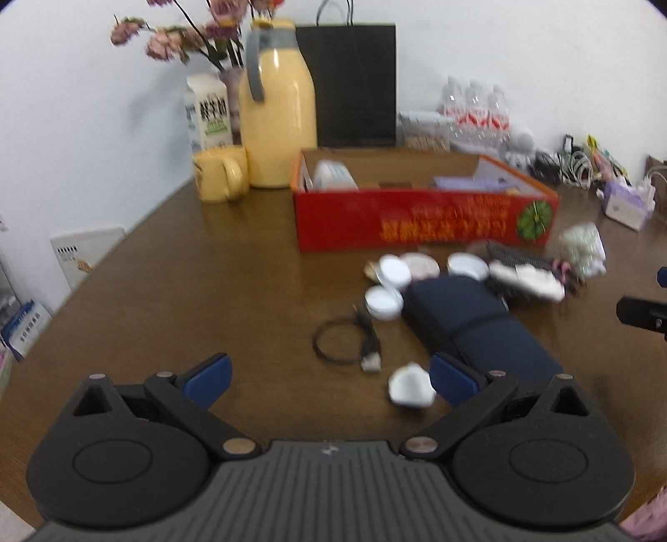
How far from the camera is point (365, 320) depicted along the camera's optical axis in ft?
0.773

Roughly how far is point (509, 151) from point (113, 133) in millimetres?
1122

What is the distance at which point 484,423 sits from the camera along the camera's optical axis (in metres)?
0.069

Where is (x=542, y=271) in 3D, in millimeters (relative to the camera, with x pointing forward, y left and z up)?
(234, -190, 7)

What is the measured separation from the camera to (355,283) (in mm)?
287

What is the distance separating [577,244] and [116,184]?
109.1 cm

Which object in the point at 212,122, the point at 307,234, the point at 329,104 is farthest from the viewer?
the point at 329,104

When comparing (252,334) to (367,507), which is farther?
(252,334)

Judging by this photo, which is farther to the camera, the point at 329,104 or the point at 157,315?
the point at 329,104

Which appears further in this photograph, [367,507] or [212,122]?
[212,122]

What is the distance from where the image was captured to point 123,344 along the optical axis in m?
0.221

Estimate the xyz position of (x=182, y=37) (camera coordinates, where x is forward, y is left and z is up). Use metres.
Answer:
(0.446, 0.309, 0.501)

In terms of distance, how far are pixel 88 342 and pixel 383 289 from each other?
0.276 meters

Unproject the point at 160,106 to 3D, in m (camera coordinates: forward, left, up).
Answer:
(0.651, 0.459, 0.463)

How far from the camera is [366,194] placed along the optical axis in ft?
0.964

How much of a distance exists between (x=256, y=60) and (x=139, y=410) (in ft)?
1.588

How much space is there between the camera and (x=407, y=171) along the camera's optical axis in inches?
20.02

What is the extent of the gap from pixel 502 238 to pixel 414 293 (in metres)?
0.183

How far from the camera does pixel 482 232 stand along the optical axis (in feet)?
1.080

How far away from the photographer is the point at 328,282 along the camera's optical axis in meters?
0.290

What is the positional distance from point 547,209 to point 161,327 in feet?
1.456

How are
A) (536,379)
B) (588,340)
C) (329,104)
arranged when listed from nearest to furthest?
(536,379), (588,340), (329,104)

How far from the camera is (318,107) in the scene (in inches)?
23.25
